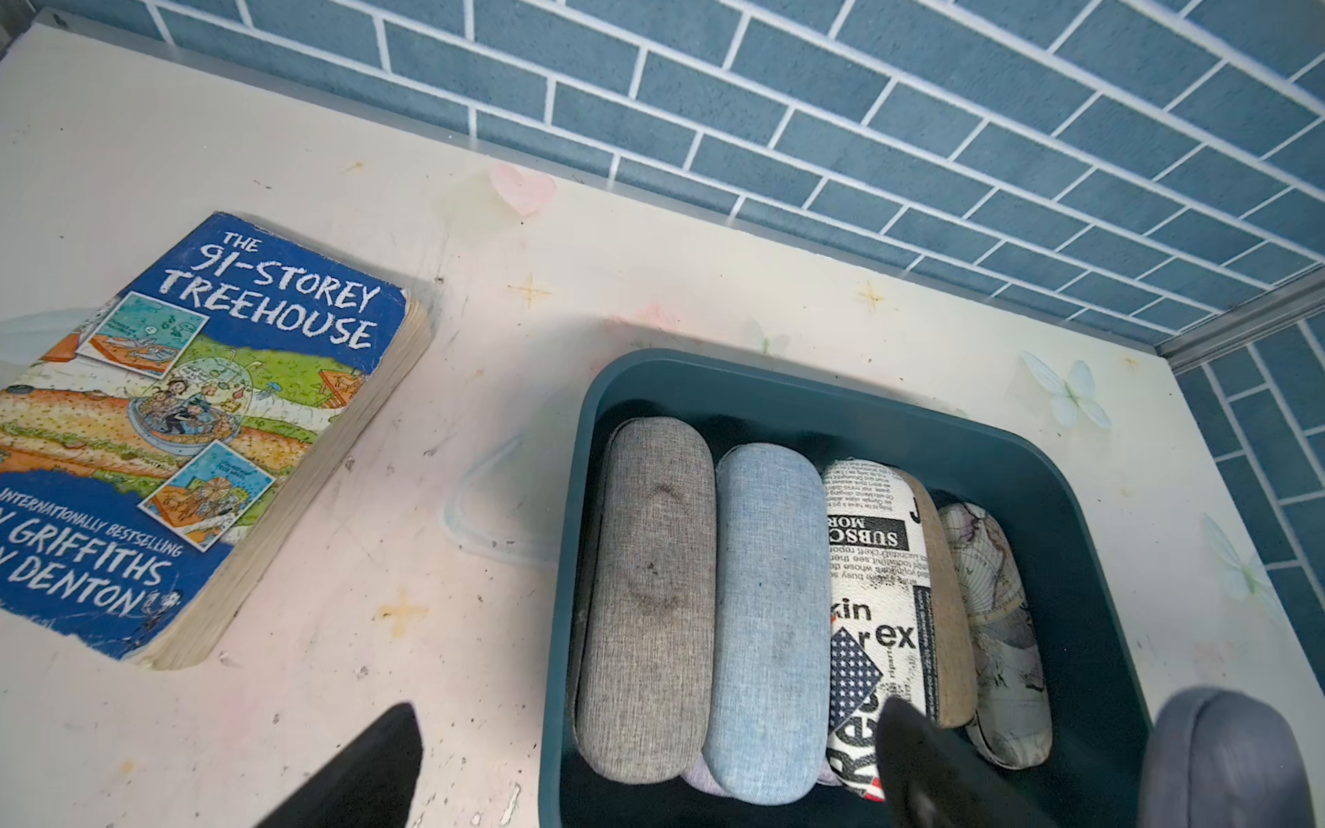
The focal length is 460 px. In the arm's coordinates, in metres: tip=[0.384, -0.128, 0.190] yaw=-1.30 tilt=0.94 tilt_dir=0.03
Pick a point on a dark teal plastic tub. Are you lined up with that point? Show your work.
Dark teal plastic tub: pixel (742, 403)
Where the gripper would land, going straight down: (564, 687)
Offset right in the picture ≈ 0.106 m
Offset up in the picture ≈ 0.151 m
Picture right, in the arm's axes = (cos(yaw), sin(yaw)) = (cos(-1.30), sin(-1.30)) = (0.267, -0.964)
Picture up, in the arm's axes = (-sin(yaw), cos(yaw)) = (0.964, 0.267)
Move = offset right * picture right + offset up * picture up = 0.106 * (0.267, -0.964) + 0.151 * (0.964, 0.267) = (0.174, -0.062) m
New position = tip + move = (0.384, -0.128) + (0.174, -0.062) = (0.558, -0.190) m
Length of the move = sqrt(0.174^2 + (-0.062)^2) = 0.185 m
Lined up (within 0.02 m)? 0.185 >= 0.02, so no
